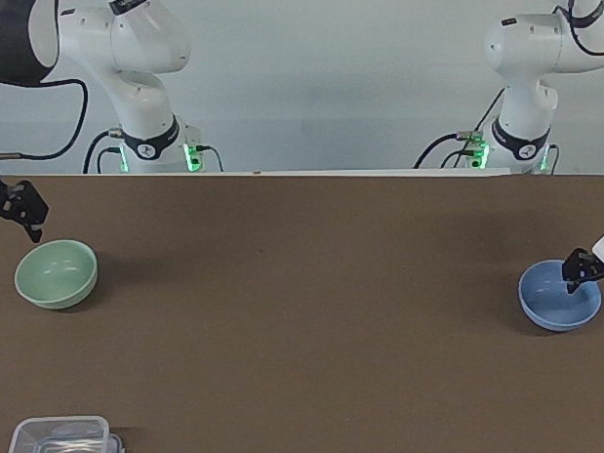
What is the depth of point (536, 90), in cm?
119.4
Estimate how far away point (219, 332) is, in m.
1.024
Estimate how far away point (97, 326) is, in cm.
102.3
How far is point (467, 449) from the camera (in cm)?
91.2
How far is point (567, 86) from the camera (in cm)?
183.6
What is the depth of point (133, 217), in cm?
117.3
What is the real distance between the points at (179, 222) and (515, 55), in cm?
71.5
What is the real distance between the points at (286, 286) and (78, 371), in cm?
37.3
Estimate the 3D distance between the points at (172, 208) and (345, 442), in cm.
59.1
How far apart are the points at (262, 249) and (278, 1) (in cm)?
81.9
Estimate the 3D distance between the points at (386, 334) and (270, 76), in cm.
106.1
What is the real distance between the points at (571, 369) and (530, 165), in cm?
55.2
